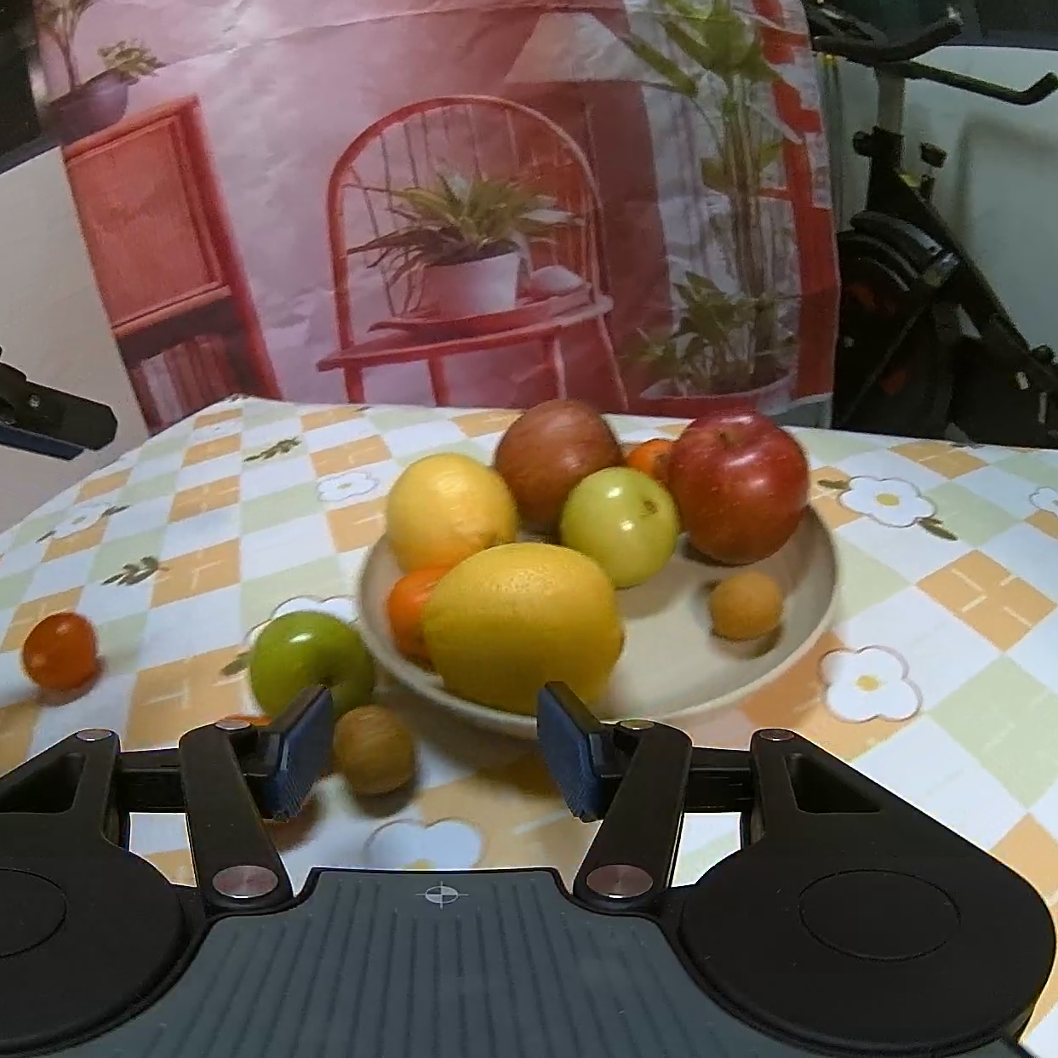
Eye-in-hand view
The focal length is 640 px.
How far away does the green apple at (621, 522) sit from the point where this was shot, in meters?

About 0.230m from the camera.

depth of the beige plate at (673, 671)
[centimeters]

Around 20.9cm.

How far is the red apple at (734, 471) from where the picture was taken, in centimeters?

21.9cm, roughly.

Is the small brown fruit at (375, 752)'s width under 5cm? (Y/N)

Y

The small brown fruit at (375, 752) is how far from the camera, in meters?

Close to 0.185m.

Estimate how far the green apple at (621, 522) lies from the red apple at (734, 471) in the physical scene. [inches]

The distance is about 1.9in.

